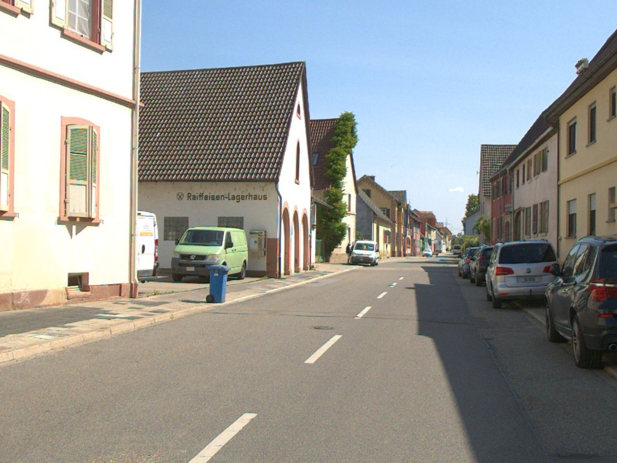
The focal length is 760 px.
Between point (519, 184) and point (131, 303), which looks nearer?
point (131, 303)

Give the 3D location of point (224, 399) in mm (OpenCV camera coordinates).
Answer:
(-816, 1555, 7377)

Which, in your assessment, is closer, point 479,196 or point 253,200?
point 253,200

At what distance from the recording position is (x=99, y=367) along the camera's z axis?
938 cm

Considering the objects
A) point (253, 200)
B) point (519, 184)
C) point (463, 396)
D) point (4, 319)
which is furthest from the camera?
point (519, 184)

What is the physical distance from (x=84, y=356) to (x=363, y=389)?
4.06 m

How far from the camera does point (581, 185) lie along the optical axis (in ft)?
91.9

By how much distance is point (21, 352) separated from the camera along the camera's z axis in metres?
9.83

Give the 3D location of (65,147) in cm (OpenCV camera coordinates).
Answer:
(-510, -169, 1594)

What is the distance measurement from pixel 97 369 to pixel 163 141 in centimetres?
2726

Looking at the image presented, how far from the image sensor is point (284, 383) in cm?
849

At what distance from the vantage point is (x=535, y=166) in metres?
38.5

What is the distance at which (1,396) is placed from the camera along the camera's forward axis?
24.6 ft

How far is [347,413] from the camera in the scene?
22.9 ft

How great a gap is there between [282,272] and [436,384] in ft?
87.7

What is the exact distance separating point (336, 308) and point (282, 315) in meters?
2.55

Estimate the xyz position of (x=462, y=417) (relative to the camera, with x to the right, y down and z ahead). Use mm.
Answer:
(1441, 1661, 7180)

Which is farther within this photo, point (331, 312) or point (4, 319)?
point (331, 312)

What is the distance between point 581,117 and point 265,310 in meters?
16.1

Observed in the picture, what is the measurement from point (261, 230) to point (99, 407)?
25.5 m

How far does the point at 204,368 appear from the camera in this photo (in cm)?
931

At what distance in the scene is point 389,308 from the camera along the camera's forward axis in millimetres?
18471

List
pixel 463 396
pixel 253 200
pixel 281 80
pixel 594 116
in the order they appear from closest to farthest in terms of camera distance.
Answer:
pixel 463 396
pixel 594 116
pixel 253 200
pixel 281 80
